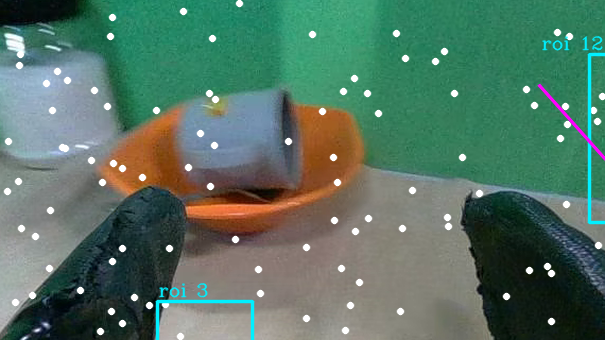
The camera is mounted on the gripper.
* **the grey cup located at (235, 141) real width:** 3.8 inches
